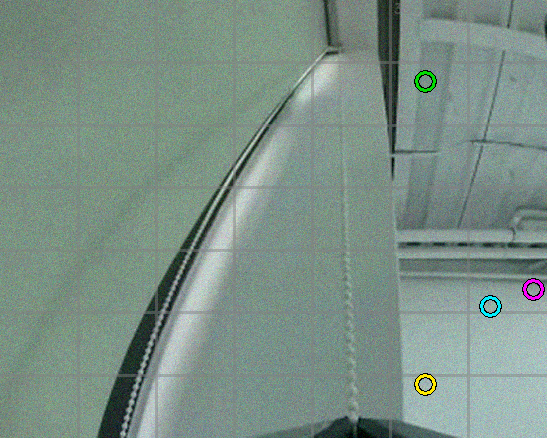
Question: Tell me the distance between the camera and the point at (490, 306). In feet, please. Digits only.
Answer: 4.7

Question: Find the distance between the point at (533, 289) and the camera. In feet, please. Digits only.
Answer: 4.6

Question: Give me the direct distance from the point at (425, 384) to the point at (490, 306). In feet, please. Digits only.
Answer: 2.6

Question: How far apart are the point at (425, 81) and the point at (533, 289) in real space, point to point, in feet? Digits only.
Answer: 5.5

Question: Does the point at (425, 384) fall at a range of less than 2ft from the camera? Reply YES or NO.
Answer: NO

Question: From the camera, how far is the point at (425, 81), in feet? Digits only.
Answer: 4.2

